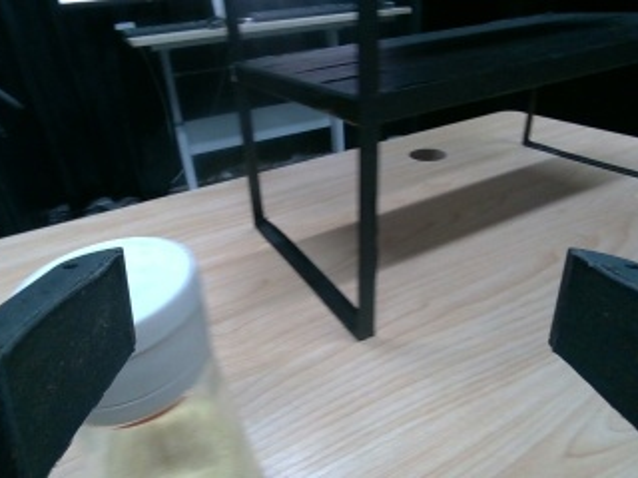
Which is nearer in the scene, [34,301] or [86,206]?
[34,301]

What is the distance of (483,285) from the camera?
0.403 metres

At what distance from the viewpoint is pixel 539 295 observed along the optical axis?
1.265ft

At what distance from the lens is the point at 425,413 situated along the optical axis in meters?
0.289

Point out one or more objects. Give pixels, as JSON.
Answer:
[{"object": "white lid", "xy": [158, 299]}]

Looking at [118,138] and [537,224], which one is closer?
[537,224]

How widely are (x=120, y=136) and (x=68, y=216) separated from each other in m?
0.415

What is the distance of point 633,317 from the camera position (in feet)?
0.254

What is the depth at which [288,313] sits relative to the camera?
383 mm

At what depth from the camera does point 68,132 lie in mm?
1712

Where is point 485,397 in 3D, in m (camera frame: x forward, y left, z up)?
(0.297, -0.112, -0.107)

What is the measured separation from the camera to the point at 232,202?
23.38 inches

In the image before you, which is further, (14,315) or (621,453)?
(621,453)

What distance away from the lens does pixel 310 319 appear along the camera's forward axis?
375 mm

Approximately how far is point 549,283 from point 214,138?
1494 millimetres

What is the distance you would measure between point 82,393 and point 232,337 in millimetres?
292

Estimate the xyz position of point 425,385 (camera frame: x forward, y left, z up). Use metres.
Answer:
(0.308, -0.075, -0.103)

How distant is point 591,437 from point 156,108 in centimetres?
182.6
